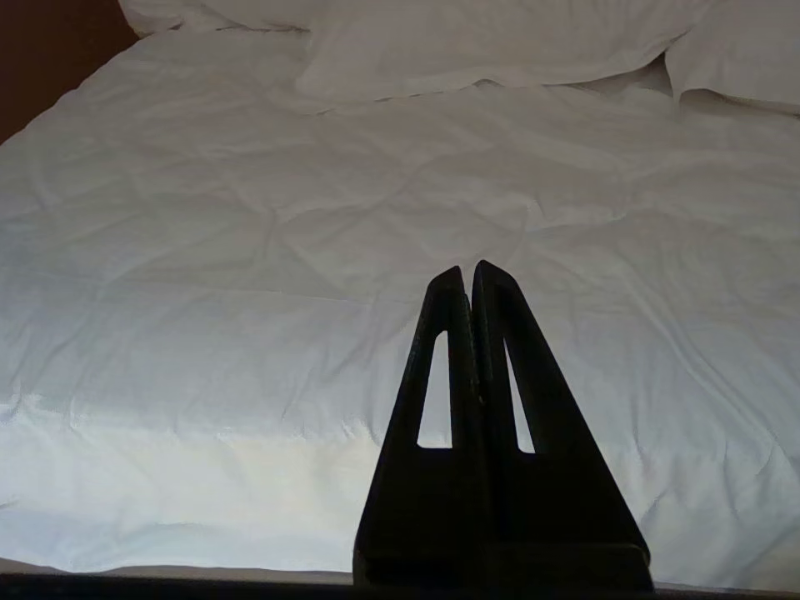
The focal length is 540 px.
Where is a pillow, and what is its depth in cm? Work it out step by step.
Pixel: (396, 48)
Edge pixels: (310, 50), (663, 50)
Apparent size = 663 − 310 = 353 px
Physical size ≈ 59.2 cm
Depth = focal length × physical size ÷ apparent size = 540 × 59.2 ÷ 353 = 90.6 cm
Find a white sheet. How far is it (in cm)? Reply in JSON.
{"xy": [158, 276], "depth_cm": 60.0}
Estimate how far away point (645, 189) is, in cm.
69.7
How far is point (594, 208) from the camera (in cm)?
67.1
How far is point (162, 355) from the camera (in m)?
0.527
